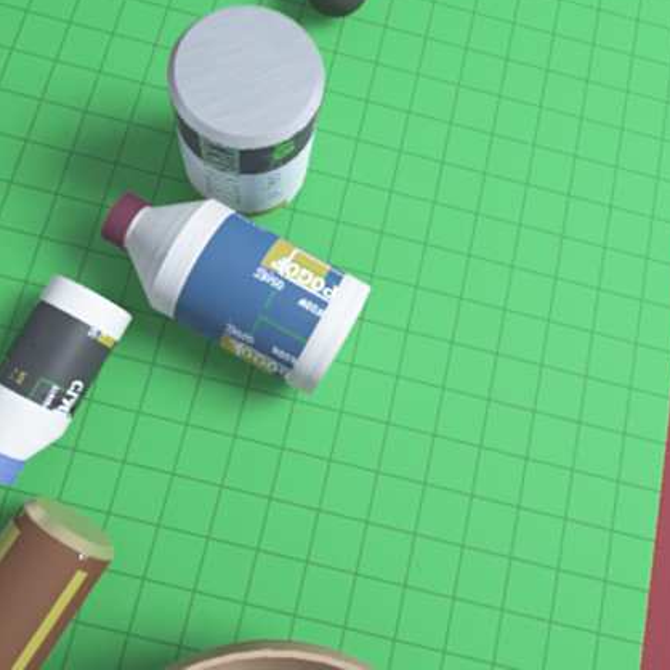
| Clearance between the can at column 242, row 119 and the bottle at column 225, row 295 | 0.5 centimetres |
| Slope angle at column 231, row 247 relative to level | 15 degrees |
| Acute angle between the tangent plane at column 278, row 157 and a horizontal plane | 90 degrees |
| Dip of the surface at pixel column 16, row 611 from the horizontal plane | 11 degrees |
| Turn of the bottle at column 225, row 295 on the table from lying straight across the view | 29 degrees |
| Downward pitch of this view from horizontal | 79 degrees |
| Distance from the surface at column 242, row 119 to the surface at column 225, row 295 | 8.6 centimetres |
